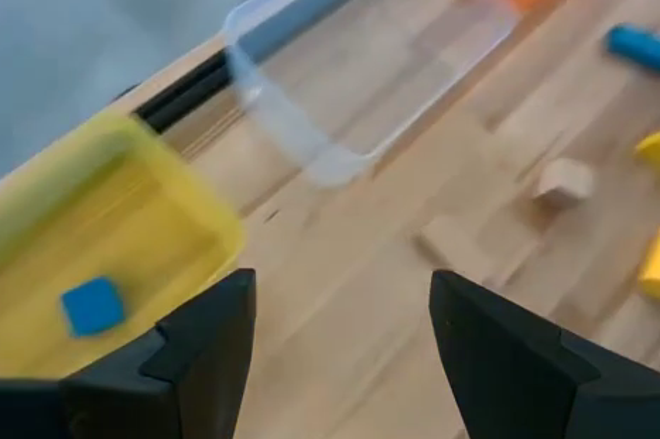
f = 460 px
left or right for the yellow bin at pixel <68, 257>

Left

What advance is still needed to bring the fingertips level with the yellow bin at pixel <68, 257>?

Approximately 19.4cm

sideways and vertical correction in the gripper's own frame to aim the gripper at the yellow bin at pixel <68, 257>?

Left 18.1cm, then down 8.4cm

